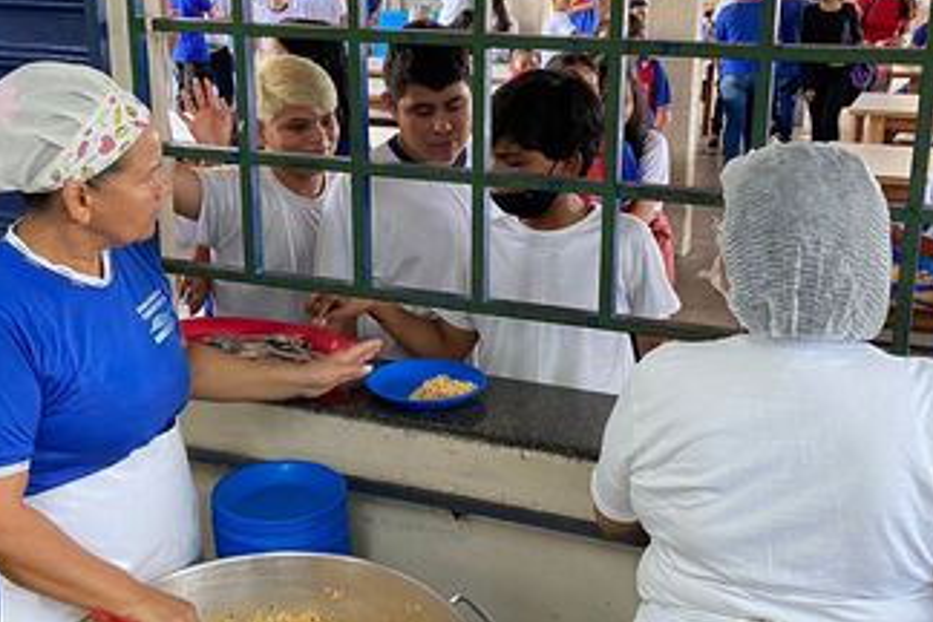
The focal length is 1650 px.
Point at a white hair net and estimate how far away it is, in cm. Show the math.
Location: (804, 243)
Edge pixels: (778, 145), (830, 338)
Size in pixels = sqrt((830 - 778)^2 + (338 - 145)^2) = 200 px
Real size: about 22.8 cm
Distance from the camera = focal length * real size / size in pixels = 1650 * 22.8 / 200 = 188.1 cm
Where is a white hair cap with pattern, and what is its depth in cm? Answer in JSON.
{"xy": [47, 131], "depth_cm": 212.5}
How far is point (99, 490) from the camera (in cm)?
233.7
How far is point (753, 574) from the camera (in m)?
1.960
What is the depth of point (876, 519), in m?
1.894
